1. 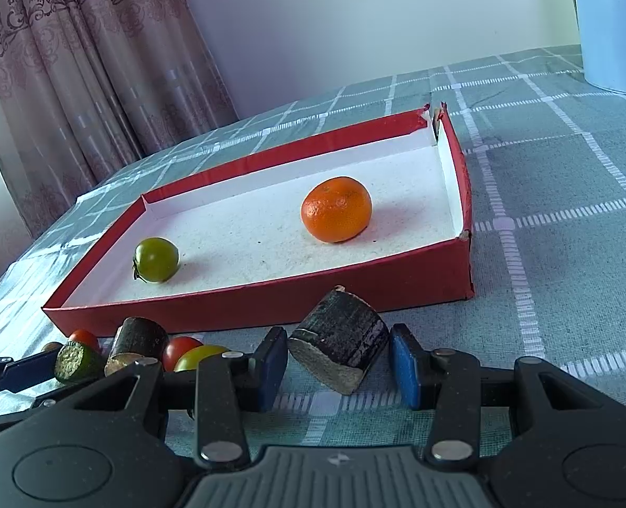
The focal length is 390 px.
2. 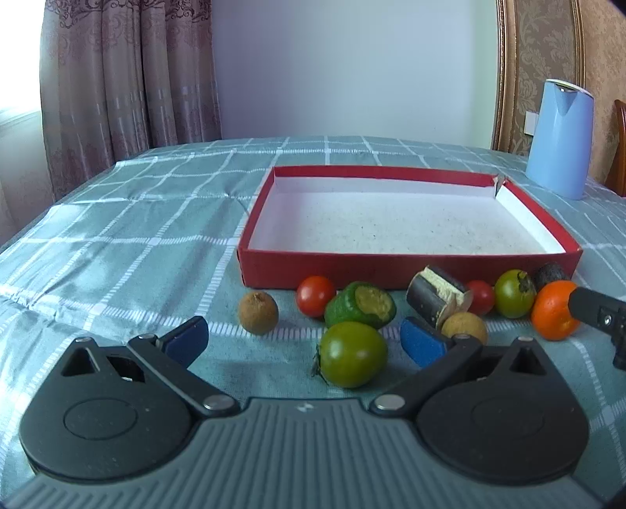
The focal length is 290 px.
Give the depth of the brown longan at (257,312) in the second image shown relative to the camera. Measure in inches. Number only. 6.5
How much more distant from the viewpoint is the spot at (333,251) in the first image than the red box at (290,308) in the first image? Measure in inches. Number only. 2.0
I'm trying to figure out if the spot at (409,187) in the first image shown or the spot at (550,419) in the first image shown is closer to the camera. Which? spot at (550,419) in the first image shown
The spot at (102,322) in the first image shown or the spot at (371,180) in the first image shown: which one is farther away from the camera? spot at (371,180) in the first image shown
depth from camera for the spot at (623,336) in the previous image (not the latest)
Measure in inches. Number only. 4.7
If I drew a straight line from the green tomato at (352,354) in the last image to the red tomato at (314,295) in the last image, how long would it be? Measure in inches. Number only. 2.3
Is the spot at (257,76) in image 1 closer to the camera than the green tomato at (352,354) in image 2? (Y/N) N.
